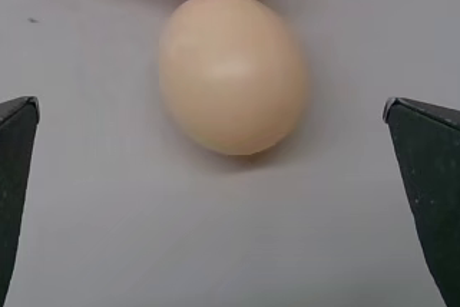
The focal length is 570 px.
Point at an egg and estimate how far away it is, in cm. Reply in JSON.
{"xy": [234, 72], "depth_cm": 13.6}
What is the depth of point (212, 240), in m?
0.142
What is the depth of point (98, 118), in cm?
16.8
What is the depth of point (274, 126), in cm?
13.9
